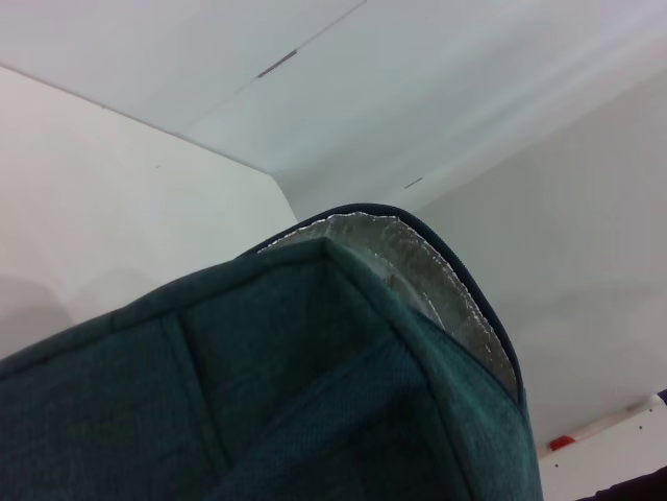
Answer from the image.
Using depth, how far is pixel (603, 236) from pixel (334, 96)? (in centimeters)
about 88.4 centimeters
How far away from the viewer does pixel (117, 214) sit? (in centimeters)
about 44.7 centimeters
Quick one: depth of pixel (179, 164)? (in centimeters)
about 59.4 centimeters
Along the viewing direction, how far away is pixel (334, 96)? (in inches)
about 27.5 inches
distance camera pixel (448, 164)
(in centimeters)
about 120.6 centimeters
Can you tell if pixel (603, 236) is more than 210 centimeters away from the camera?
no
